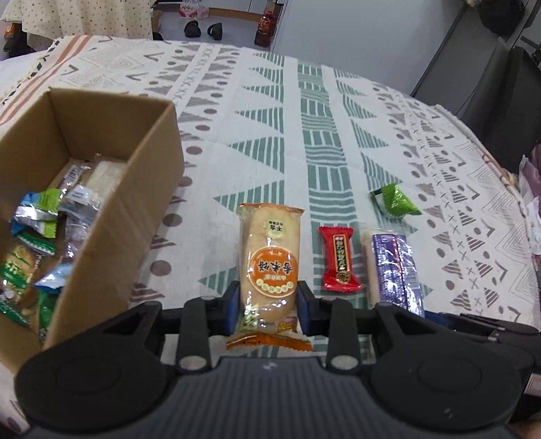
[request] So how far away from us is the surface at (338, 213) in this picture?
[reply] 28.1 centimeters
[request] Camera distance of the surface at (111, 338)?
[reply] 6.1 centimeters
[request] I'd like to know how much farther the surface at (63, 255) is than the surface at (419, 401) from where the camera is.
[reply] 13.3 centimeters
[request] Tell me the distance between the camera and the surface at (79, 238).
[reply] 16.9 centimeters
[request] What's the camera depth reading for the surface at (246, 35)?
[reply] 169.0 centimeters
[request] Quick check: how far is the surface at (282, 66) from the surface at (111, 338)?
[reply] 55.8 centimeters
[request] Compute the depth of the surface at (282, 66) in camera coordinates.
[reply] 48.0 centimeters
